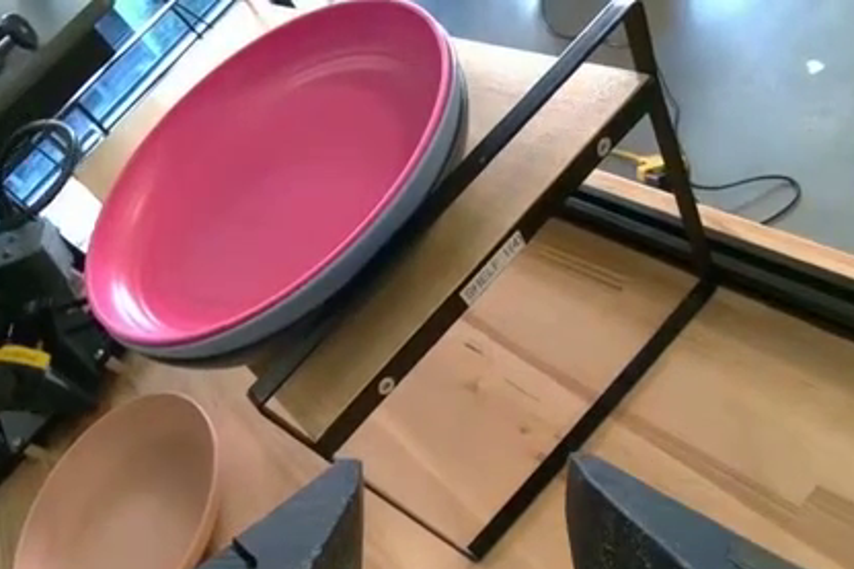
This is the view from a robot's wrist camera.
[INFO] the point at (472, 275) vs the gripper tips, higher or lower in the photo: higher
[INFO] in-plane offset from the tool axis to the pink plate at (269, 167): 7.8 centimeters left, 3.5 centimeters up
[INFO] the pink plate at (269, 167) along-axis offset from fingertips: 25.2 centimeters
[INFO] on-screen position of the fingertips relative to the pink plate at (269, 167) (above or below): below
